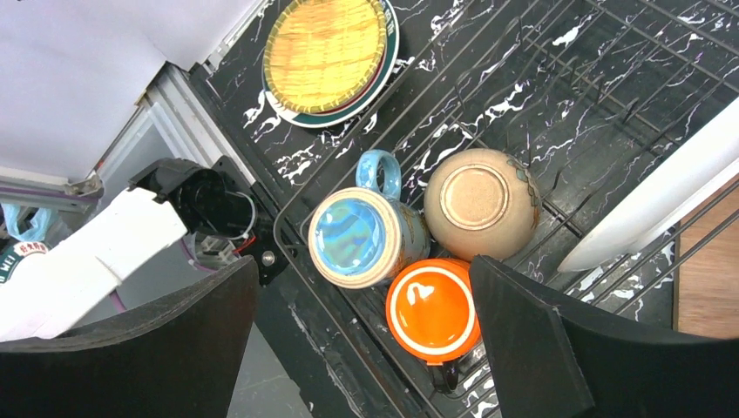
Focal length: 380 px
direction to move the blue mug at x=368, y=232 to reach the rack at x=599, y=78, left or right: right
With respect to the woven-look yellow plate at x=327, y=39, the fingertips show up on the right side of the frame.
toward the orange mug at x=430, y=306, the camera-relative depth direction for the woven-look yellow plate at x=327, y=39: closer
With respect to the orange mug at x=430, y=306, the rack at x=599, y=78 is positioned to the right in the frame.
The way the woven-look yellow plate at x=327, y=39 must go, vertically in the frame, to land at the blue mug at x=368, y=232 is down.
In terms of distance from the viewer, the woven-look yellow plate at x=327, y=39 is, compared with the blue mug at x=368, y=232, farther.
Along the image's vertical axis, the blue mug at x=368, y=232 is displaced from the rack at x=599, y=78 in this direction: down.
